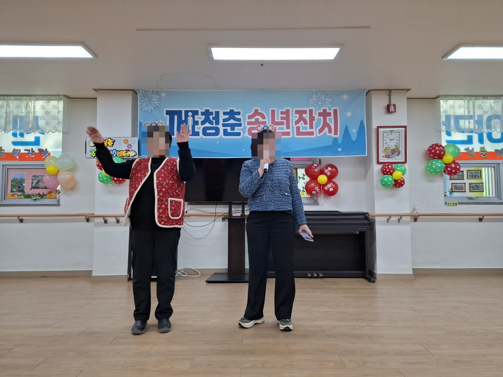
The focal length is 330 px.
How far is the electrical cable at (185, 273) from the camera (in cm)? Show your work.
Endpoints: (175, 271), (200, 273)
Real size: about 34.0 cm
Size in the image = sqrt((200 - 175)^2 + (273 - 271)^2) = 25 px
Distance from the camera = focal length * real size / size in the image = 330 * 34.0 / 25 = 448.8 cm
